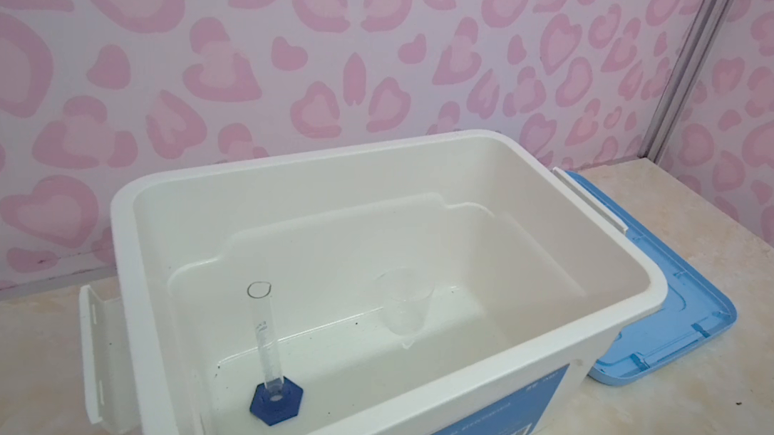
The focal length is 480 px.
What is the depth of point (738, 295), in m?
0.63
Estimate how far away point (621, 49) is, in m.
0.74
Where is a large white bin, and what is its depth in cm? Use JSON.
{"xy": [452, 204], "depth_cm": 48.2}
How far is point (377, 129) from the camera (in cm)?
59.5
